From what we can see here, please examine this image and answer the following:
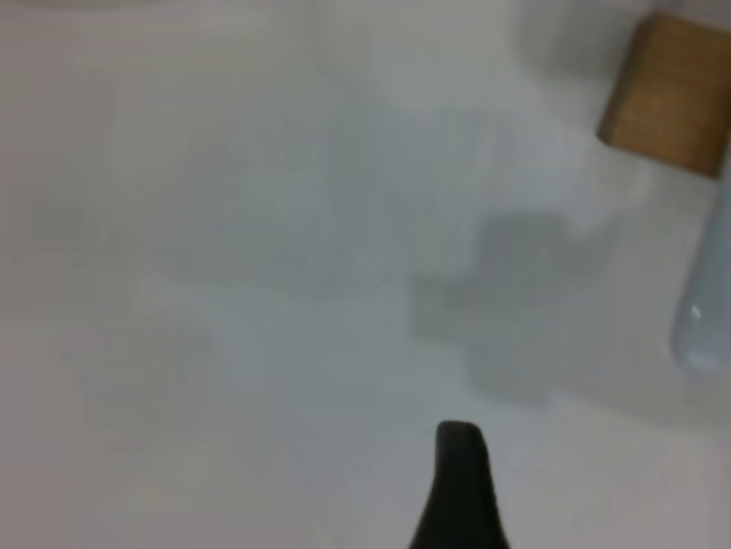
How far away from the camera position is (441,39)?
0.198 m

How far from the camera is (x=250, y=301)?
0.757 ft

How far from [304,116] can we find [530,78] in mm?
67

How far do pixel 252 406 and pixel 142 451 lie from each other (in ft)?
0.161

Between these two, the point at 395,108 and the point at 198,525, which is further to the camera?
the point at 198,525

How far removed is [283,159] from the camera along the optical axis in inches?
8.52

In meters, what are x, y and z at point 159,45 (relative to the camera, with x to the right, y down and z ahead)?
(-0.062, -0.073, 0.217)

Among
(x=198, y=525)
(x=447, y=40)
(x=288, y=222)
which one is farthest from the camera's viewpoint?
(x=198, y=525)

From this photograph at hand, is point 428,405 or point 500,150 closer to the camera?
point 500,150

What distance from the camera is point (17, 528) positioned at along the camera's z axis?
280mm

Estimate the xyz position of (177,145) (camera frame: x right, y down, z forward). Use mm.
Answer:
(-58, -43, 223)

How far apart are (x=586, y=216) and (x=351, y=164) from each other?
71 millimetres

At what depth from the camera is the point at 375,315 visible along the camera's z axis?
0.222m

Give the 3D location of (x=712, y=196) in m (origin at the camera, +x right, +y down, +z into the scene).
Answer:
(0.096, -0.023, 0.191)

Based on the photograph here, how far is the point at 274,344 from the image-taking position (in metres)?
0.233

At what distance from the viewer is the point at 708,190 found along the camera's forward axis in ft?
0.628

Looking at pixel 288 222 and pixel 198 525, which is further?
pixel 198 525

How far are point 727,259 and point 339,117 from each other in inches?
4.41

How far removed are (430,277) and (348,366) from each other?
41 millimetres

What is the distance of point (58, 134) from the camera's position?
0.232m

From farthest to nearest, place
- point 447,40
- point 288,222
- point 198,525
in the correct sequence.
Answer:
point 198,525 > point 288,222 > point 447,40

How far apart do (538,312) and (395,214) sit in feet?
0.172

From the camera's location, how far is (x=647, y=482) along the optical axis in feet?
0.704
